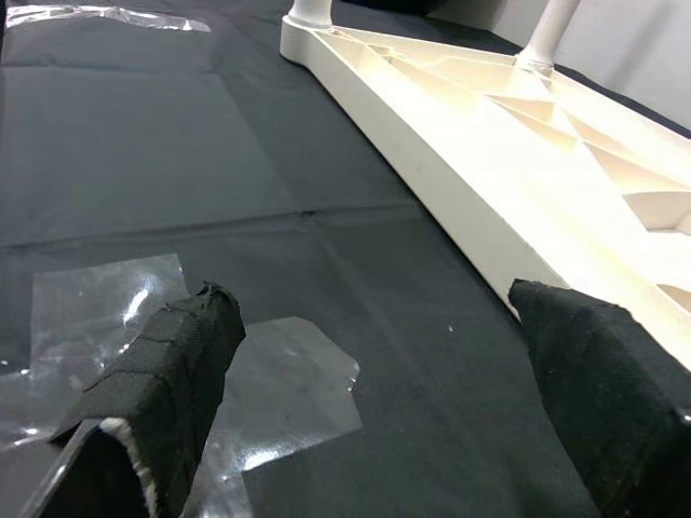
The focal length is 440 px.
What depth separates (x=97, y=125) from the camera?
0.809 feet

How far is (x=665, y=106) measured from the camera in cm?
65.6

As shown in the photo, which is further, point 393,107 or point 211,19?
point 211,19

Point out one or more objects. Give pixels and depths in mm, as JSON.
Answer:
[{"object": "black-covered desk", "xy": [217, 162], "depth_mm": 248}]

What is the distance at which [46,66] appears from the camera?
29.0cm

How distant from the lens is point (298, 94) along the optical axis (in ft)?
1.190

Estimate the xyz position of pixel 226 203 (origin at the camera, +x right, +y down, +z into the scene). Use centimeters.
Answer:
(-6.2, -2.7, 22.0)

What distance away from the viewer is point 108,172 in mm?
216

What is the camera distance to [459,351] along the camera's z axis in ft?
0.595

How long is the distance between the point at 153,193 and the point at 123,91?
0.404ft

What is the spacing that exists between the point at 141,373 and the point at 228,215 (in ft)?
0.512

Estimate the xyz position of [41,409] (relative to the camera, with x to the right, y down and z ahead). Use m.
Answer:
(-0.088, 0.043, 0.124)

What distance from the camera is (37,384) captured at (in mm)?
129

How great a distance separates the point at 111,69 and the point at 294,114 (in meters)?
0.132

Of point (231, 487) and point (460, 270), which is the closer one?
point (231, 487)

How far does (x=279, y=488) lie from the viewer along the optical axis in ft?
0.400

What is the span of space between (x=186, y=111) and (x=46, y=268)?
16.1 cm

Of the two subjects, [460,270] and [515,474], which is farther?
[460,270]
